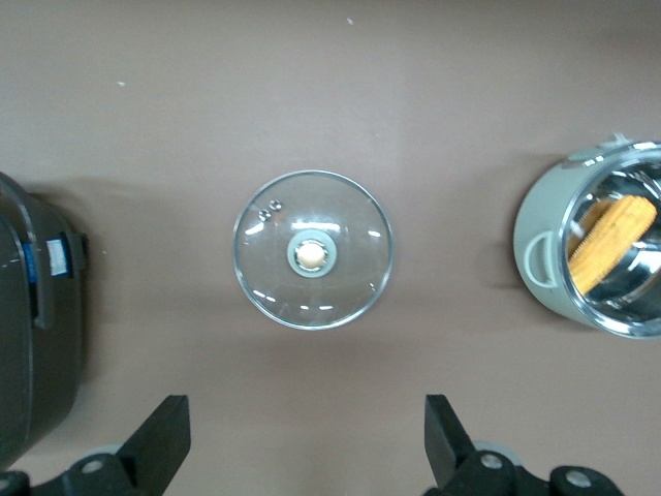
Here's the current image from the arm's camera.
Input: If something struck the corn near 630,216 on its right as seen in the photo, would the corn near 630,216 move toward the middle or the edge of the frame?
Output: The middle
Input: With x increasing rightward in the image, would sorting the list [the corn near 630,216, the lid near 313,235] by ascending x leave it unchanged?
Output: No
